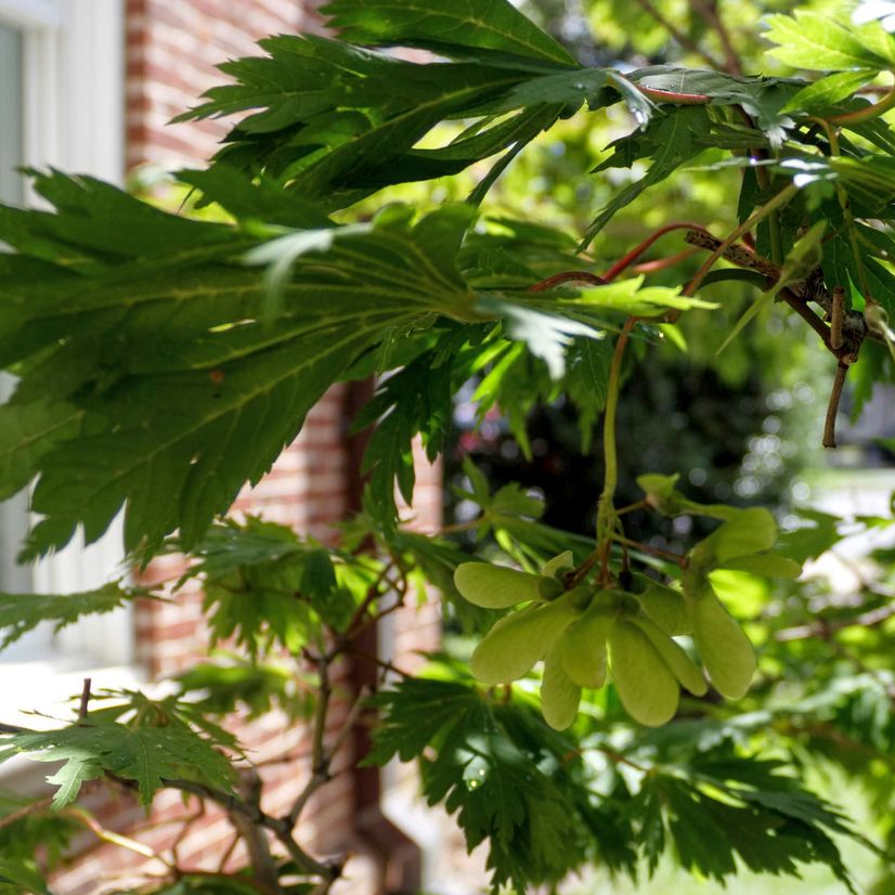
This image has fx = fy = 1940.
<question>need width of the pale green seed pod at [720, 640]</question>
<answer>0.9 cm.</answer>
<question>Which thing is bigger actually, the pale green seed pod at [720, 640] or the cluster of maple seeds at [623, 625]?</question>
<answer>The cluster of maple seeds.</answer>
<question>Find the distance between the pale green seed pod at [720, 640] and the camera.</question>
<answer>35.5 cm.</answer>
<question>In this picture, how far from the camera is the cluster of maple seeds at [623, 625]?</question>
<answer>35.4 cm.</answer>
